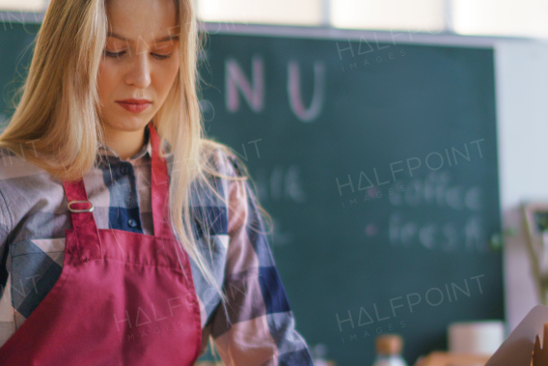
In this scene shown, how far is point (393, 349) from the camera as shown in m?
2.58

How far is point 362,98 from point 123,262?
68.5 inches

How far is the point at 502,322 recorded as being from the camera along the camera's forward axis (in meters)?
2.72

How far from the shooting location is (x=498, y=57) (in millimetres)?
2900

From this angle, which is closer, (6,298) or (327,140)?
(6,298)

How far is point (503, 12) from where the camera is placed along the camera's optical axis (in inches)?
118

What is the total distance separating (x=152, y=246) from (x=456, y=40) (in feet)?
6.47

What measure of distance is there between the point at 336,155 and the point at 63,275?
5.59 feet

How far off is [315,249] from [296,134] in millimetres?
347

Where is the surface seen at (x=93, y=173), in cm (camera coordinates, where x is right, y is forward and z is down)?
(-23, 120, -1)

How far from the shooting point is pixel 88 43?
1153mm

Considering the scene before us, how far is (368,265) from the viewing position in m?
2.72

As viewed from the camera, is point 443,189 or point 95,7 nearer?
point 95,7

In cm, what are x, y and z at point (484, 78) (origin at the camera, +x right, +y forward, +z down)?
(66, 288, -33)

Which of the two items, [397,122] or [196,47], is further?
[397,122]

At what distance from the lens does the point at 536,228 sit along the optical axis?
278 cm

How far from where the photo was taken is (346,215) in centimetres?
273

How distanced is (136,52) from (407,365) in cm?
175

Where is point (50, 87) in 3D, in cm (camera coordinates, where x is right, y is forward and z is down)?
(-28, 121, -12)

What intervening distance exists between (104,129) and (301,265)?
1.51m

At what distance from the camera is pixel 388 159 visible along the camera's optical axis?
2.78 metres
